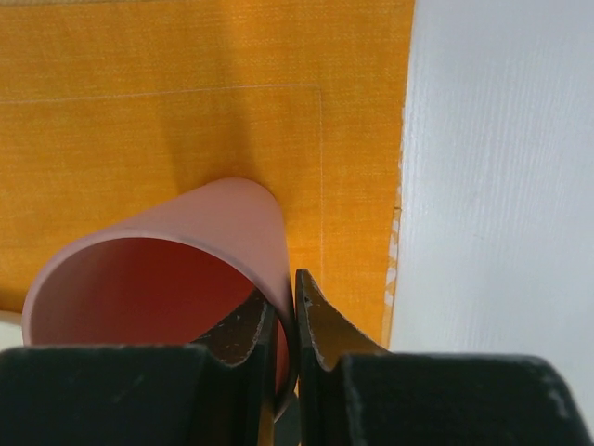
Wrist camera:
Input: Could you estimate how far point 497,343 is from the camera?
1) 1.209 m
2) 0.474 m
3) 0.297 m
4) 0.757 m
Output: 3
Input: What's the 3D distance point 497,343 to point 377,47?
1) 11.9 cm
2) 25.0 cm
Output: 2
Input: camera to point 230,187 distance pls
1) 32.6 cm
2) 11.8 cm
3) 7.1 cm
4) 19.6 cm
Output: 4
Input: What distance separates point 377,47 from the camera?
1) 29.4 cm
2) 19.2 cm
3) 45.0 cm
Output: 2
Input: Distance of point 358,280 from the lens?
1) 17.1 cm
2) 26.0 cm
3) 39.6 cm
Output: 2
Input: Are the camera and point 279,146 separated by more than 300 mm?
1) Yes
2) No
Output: 2
